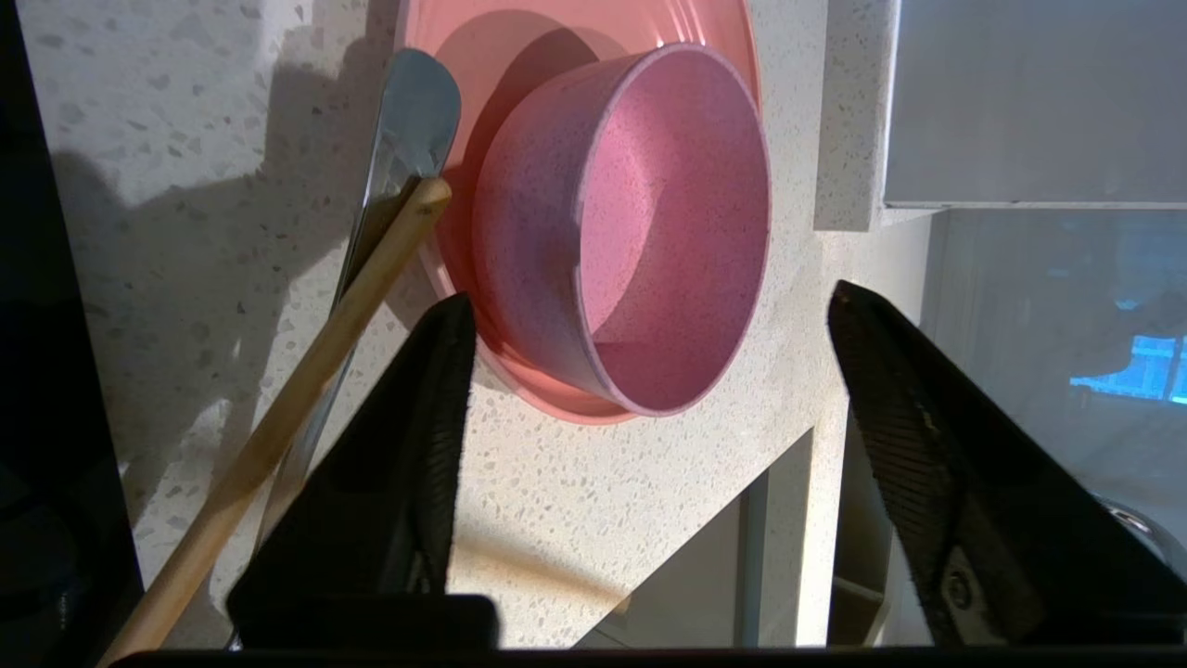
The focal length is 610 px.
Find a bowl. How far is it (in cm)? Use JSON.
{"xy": [641, 223], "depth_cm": 24.3}
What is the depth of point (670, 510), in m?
0.318
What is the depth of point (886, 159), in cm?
40.6
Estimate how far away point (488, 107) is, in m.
0.181
